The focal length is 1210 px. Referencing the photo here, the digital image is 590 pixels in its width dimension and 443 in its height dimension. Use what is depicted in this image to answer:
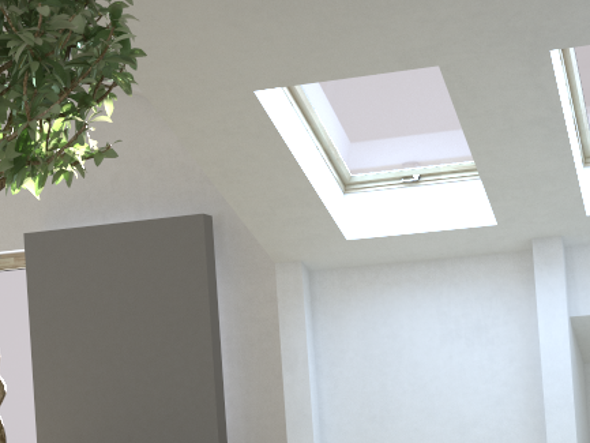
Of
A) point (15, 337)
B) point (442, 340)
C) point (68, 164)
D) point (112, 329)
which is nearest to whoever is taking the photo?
point (68, 164)

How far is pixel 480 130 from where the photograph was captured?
23.1ft

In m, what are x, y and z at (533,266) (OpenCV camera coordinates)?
(1.66, 0.31, 8.33)

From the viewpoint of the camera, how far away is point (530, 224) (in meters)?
8.01

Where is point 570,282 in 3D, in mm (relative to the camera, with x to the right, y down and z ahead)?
(1894, 420, 8236)

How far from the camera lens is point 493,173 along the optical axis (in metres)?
7.46

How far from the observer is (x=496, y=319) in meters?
8.37

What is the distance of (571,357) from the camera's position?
8.09 meters

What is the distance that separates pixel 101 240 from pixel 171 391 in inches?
53.9

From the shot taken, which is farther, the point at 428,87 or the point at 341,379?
the point at 341,379

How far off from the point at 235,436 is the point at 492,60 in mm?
4507

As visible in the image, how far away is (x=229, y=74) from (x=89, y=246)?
3704 mm

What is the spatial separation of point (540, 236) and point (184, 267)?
9.84 ft

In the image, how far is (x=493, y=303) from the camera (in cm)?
839

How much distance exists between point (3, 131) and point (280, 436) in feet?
24.3

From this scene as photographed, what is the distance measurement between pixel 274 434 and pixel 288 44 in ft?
13.8

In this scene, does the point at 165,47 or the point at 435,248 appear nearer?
the point at 165,47

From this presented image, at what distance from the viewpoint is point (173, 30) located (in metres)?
6.38

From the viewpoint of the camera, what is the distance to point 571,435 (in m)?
7.97

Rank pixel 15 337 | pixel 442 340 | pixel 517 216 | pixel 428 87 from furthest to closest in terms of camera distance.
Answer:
pixel 15 337 > pixel 442 340 > pixel 517 216 > pixel 428 87

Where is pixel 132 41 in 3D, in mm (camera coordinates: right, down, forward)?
(-840, -927, 6485)

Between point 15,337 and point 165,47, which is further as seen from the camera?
point 15,337

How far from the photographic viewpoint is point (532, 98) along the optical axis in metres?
6.72
